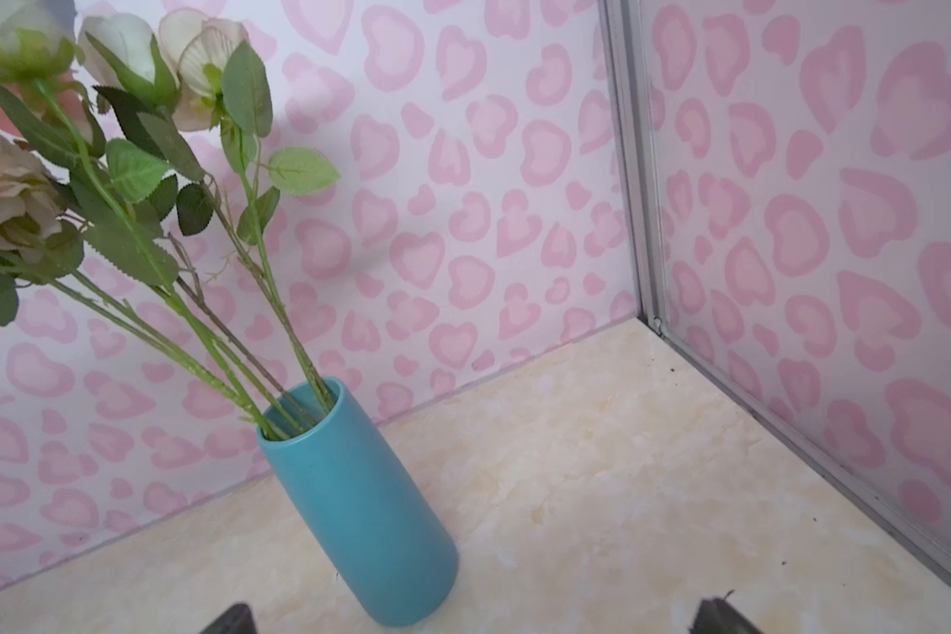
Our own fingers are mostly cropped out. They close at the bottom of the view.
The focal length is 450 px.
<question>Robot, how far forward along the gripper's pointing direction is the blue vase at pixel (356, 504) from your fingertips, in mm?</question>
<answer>193 mm.</answer>
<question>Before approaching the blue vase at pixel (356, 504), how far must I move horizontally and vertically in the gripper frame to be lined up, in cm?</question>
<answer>8.3 cm to the left, 14.3 cm down.</answer>
